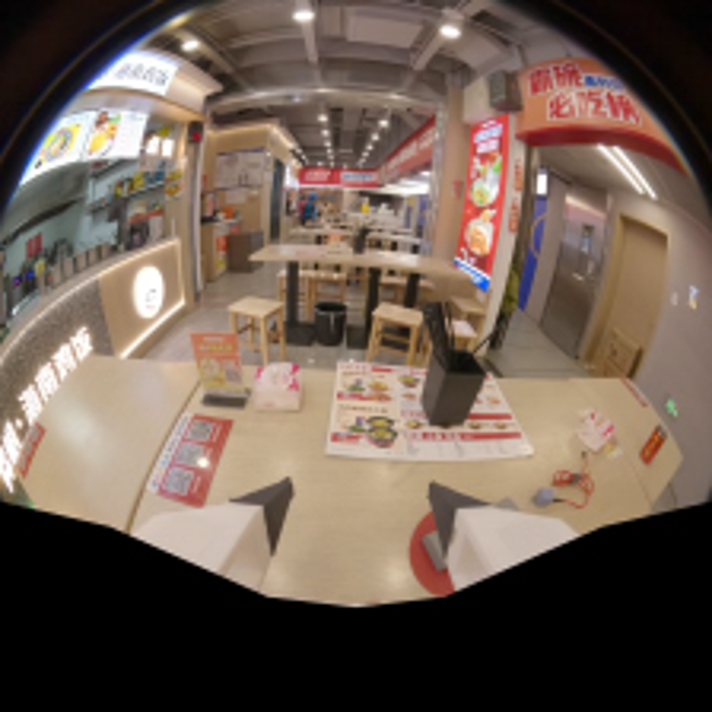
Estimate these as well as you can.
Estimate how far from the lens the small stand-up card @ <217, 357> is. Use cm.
48.3 centimetres
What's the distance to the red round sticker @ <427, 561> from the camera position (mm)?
287 millimetres
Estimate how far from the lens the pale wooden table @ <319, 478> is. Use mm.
402 millimetres
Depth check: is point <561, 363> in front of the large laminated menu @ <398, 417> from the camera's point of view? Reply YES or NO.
NO
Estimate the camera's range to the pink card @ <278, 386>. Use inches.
20.2 inches
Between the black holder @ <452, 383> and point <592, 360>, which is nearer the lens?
the black holder @ <452, 383>
